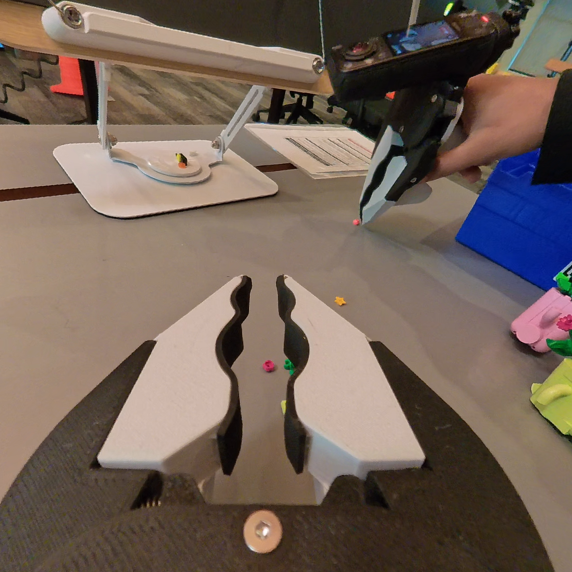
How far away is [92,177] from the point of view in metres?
0.337

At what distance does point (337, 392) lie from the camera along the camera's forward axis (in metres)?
0.078

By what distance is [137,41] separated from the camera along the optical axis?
0.225 metres

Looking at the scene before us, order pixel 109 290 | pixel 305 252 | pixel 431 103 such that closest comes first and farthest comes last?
pixel 109 290 → pixel 431 103 → pixel 305 252

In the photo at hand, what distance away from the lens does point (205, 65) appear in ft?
0.867

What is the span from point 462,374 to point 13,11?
390mm

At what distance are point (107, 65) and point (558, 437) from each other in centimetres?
43.5

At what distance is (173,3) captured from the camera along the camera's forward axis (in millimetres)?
244

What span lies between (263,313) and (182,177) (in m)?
0.213

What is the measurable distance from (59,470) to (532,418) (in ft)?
0.971

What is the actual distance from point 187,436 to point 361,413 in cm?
3.9

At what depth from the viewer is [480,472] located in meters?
0.062

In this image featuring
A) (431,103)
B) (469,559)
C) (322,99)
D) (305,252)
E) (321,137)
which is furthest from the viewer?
(322,99)

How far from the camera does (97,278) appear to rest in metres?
0.237

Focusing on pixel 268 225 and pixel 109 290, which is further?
pixel 268 225

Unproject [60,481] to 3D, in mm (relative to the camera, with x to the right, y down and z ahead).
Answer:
(-42, 37, 55)

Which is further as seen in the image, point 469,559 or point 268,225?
point 268,225

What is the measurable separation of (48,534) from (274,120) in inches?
105.91

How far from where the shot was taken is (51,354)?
0.181 m

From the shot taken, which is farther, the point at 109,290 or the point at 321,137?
the point at 321,137

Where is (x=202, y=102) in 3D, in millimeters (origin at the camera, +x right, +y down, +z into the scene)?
(-780, -1656, 3064)

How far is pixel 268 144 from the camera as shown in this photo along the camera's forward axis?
556 mm

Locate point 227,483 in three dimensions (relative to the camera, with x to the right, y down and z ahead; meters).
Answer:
(-0.030, 0.100, 0.154)
